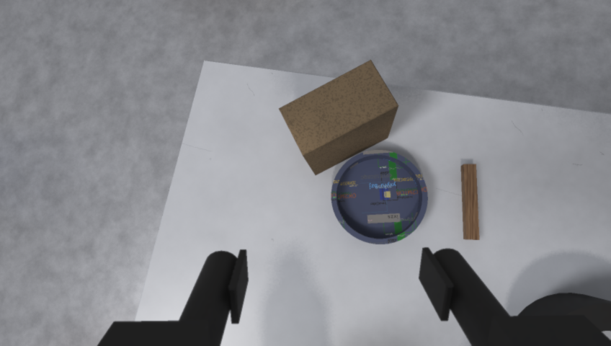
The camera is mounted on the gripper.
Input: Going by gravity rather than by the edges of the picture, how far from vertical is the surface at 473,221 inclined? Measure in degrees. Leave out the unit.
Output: 90
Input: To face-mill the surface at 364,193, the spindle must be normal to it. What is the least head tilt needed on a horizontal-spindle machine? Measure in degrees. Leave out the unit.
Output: 90
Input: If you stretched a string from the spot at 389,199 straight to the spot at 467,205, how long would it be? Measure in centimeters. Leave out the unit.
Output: 7
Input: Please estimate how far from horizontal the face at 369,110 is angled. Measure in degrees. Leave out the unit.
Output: 0
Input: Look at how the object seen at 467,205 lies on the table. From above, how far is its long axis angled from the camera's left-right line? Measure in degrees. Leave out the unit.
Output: 87
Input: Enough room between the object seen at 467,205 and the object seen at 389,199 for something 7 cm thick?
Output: nope
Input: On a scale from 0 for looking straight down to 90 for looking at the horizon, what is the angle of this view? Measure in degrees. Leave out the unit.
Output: 13
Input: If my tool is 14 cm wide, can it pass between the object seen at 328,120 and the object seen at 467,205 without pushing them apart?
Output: nope
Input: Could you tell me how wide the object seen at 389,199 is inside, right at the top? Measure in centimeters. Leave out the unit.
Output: 8
